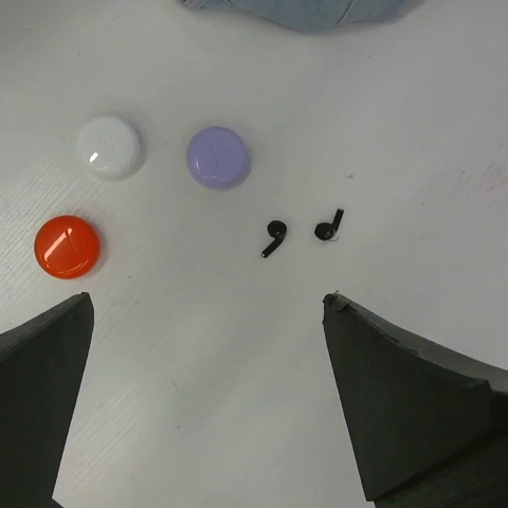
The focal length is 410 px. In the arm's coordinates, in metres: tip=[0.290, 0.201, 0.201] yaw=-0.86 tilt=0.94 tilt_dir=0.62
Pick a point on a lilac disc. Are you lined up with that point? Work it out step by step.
Lilac disc: pixel (218, 159)
Where the gripper would land if it went straight down: (182, 286)
Offset right in the picture ~ 0.027 m
Offset up in the picture ~ 0.099 m
Picture right, in the arm's axes = (cos(yaw), sin(yaw)) = (cos(-0.86), sin(-0.86)) = (0.652, -0.758)
Picture up, in the arm's axes = (-sin(yaw), cos(yaw)) = (0.758, 0.652)
Move = offset right * picture right + offset up * picture up = 0.027 * (0.652, -0.758) + 0.099 * (0.758, 0.652) = (0.093, 0.044) m
Target = tip + move = (0.290, 0.201) + (0.093, 0.044) = (0.383, 0.245) m
Length of the move = sqrt(0.093**2 + 0.044**2) = 0.103 m
Lined up (within 0.02 m)? 0.103 >= 0.02, so no
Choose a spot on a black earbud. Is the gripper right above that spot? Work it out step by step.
Black earbud: pixel (277, 230)
Where the gripper would land if it went straight down: (182, 286)
Offset right in the picture ~ 0.078 m
Offset up in the picture ~ 0.045 m
Picture right, in the arm's axes = (cos(yaw), sin(yaw)) = (cos(-0.86), sin(-0.86)) = (0.652, -0.758)
Picture up, in the arm's axes = (-sin(yaw), cos(yaw)) = (0.758, 0.652)
Move = offset right * picture right + offset up * picture up = 0.078 * (0.652, -0.758) + 0.045 * (0.758, 0.652) = (0.085, -0.030) m
Target = tip + move = (0.290, 0.201) + (0.085, -0.030) = (0.375, 0.171) m
Length of the move = sqrt(0.085**2 + (-0.030)**2) = 0.090 m
Lined up (within 0.02 m)? 0.090 >= 0.02, so no
